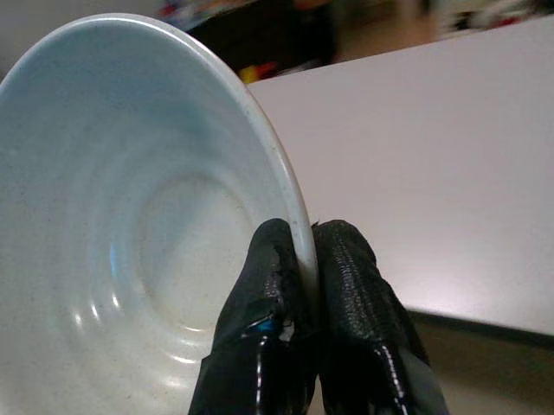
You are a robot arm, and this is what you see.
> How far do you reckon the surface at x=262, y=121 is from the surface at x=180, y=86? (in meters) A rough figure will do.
0.04 meters
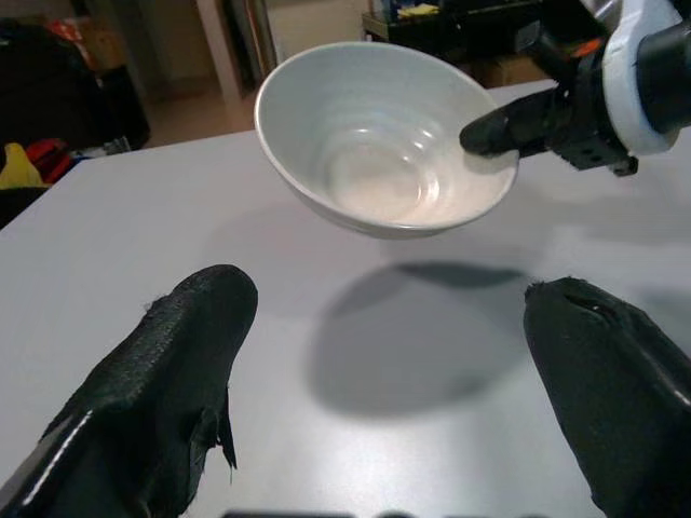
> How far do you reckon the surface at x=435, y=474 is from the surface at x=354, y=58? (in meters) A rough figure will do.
0.26 meters
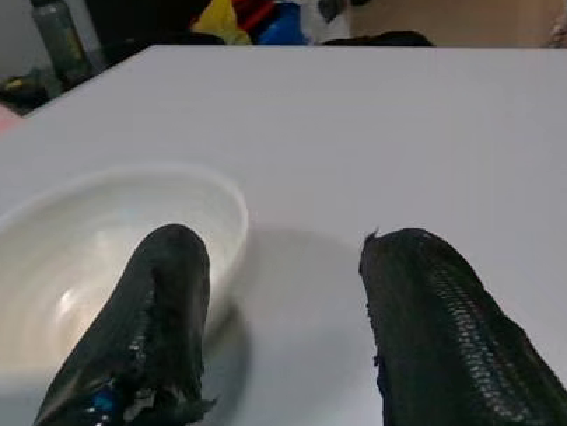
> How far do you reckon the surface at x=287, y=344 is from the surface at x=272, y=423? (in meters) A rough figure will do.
0.04 meters
